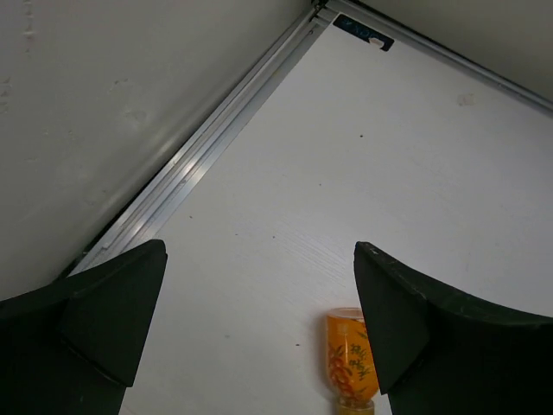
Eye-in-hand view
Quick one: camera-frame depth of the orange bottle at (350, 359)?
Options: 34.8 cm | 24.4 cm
34.8 cm
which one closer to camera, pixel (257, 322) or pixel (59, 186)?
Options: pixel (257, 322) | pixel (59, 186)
pixel (59, 186)
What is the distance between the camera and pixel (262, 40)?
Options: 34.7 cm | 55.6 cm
55.6 cm
